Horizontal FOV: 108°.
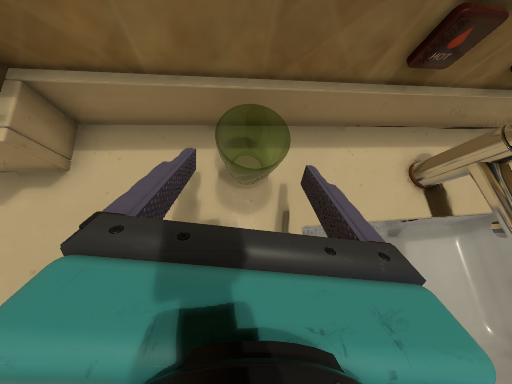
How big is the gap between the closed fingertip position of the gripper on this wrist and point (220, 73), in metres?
0.136

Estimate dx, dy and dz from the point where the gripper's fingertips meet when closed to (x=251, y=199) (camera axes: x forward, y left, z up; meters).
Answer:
(0.084, 0.002, -0.039)

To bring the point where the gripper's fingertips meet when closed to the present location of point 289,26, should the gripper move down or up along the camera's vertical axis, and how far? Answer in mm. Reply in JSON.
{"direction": "up", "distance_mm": 145}

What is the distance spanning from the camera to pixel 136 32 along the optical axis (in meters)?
0.188

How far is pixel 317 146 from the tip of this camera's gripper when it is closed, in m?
0.178

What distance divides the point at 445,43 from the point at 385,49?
0.200ft

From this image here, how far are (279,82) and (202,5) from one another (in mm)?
118

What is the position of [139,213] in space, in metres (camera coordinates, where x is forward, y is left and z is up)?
(0.096, 0.060, -0.011)

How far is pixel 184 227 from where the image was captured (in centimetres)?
7.5

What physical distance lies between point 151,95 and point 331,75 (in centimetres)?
24.4

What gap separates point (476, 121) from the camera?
370 millimetres

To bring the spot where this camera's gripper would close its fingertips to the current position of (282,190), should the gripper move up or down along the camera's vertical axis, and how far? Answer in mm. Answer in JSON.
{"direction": "down", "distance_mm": 25}

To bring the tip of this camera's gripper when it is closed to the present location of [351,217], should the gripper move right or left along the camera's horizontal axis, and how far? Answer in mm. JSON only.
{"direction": "right", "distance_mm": 68}

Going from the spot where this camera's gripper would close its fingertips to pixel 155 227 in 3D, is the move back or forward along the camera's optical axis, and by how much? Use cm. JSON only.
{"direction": "back", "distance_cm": 13.4}

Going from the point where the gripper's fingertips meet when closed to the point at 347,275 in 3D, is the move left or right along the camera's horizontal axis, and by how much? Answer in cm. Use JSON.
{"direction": "right", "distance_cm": 3.9}

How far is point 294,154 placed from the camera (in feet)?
1.053

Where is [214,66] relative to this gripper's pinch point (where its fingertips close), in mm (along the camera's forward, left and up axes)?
(24, 46, 128)

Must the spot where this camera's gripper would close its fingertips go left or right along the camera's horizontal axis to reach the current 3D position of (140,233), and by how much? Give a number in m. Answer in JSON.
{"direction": "left", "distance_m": 0.037}

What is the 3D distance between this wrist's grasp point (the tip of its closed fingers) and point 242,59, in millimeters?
134

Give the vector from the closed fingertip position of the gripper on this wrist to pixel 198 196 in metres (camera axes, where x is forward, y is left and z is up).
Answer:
(0.074, 0.081, -0.034)
